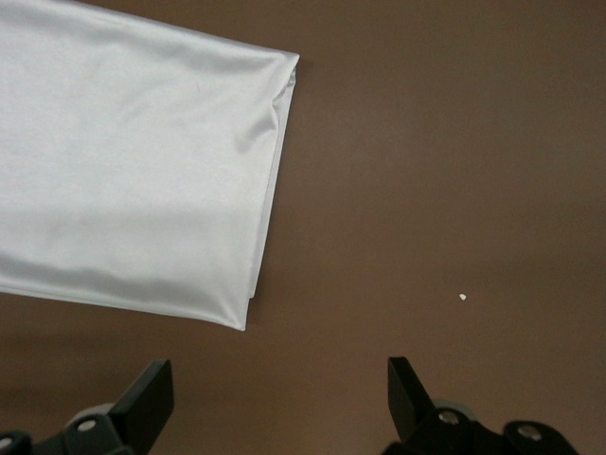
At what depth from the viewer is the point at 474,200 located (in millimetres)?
502

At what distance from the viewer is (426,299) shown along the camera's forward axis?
51.4 cm

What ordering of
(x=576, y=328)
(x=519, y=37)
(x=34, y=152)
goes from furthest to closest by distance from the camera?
(x=576, y=328), (x=519, y=37), (x=34, y=152)

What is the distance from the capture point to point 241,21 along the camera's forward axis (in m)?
0.44

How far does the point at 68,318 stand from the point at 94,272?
0.07m

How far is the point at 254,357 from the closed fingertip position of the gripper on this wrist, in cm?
36.0

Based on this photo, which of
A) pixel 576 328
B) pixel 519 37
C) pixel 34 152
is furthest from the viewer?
pixel 576 328

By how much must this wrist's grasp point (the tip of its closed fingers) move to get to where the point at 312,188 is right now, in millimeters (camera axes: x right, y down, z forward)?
(21, -113, 314)

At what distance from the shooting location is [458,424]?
0.10 meters

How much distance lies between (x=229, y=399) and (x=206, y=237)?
0.751 ft

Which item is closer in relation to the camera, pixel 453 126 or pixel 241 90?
pixel 241 90

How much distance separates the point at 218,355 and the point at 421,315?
287 millimetres

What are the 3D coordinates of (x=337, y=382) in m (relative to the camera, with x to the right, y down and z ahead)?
(0.046, 0.217, 0.517)

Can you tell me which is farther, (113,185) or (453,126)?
(453,126)

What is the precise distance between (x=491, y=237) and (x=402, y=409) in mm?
451

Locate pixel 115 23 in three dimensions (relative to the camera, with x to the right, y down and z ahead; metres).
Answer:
(-0.220, -0.239, 0.422)

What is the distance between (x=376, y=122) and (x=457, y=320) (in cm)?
30.2

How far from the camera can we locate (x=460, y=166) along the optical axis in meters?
0.49

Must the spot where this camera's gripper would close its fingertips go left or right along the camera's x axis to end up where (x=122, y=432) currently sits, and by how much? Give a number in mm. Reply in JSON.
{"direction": "left", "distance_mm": 44}

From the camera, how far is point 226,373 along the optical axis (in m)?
0.50

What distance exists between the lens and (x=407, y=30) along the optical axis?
46.3 centimetres

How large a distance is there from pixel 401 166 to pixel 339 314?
0.711 ft

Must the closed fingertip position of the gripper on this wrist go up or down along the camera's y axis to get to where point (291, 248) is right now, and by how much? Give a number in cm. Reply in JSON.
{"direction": "up", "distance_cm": 3.4}

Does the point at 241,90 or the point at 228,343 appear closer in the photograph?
the point at 241,90

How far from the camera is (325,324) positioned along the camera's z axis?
50.3 centimetres

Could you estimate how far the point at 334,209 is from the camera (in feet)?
1.59

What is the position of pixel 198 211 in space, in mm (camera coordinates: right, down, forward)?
(-134, -22, 461)
